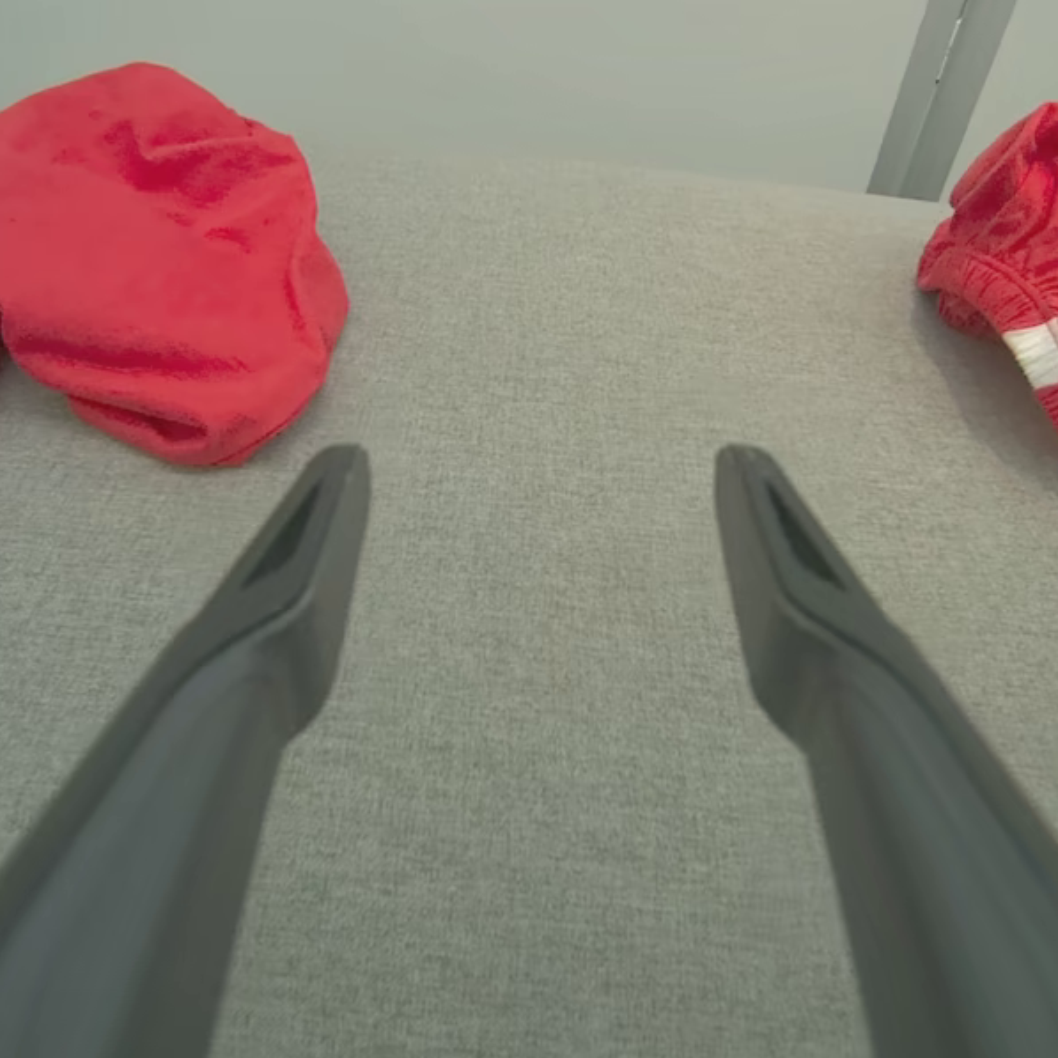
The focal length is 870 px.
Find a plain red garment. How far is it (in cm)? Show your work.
Pixel: (132, 194)
Edges: (2, 334), (316, 204)
Size in pixels = √((316 - 2)² + (334 - 204)²) = 340 px
True size ≈ 11.9 cm
Depth = focal length · true size / size in pixels = 870 · 11.9 / 340 = 30.4 cm
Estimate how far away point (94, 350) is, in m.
0.26
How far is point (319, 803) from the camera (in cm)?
19.8
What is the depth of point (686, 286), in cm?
37.5
